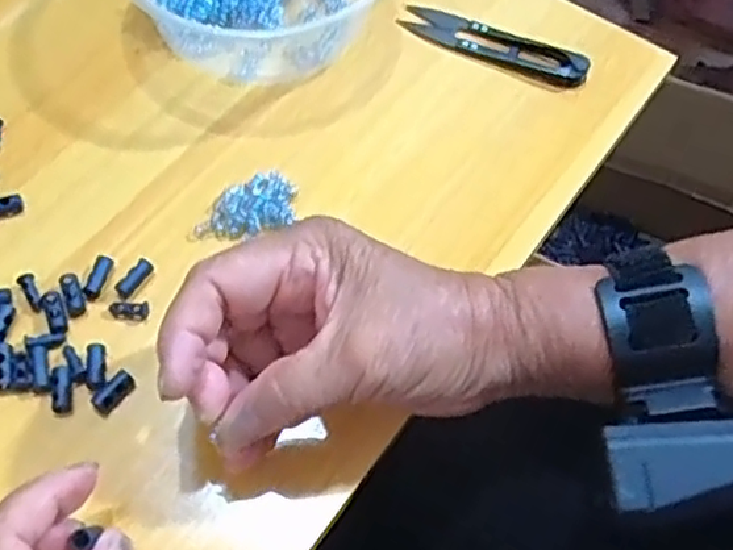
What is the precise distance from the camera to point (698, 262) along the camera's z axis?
29.3 cm

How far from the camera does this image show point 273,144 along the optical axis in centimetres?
40.5

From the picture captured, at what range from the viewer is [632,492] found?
10.84 inches

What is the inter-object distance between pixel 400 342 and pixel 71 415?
0.143 metres

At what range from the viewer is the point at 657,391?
290 mm

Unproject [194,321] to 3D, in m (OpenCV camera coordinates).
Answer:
(-0.059, 0.016, 0.275)

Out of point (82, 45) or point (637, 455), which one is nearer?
point (637, 455)

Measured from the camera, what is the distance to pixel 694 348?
11.18 inches

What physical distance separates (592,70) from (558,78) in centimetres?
2.4

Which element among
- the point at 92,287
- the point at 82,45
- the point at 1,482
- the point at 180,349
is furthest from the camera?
the point at 82,45

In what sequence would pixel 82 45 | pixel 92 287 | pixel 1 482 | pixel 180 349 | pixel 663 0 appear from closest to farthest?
pixel 180 349 < pixel 1 482 < pixel 92 287 < pixel 82 45 < pixel 663 0

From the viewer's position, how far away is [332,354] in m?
0.276

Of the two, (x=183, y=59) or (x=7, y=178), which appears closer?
(x=7, y=178)

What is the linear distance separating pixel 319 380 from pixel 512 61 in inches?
9.24

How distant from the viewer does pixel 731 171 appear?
33.37 inches

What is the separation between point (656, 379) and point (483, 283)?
6.9 cm

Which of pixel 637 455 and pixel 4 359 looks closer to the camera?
pixel 637 455

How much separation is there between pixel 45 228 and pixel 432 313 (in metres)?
0.190

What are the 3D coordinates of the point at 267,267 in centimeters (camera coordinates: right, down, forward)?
(-3.5, -0.3, 28.5)

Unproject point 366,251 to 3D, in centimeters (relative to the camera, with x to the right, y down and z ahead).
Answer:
(0.0, -0.8, 29.4)

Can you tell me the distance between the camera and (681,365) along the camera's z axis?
287 mm

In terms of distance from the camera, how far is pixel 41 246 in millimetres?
358

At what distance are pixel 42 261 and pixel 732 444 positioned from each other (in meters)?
0.285
